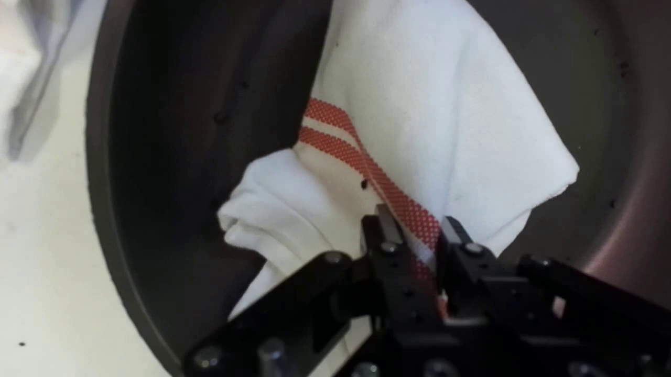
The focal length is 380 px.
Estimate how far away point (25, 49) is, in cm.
15.8
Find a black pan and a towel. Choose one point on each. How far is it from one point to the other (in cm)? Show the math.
Black pan: pixel (206, 63), depth ≈ 16.9 cm
Towel: pixel (430, 139), depth ≈ 13.8 cm
Gap in the image plane ≈ 9.8 cm
Depth gap = 16.9 - 13.8 = 3.1 cm
Straight-line distance = √(gap in the image plane² + depth gap²) = √(9.8² + 3.1²) = 10.3 cm
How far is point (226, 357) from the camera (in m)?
0.084
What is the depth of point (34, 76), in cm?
16.4
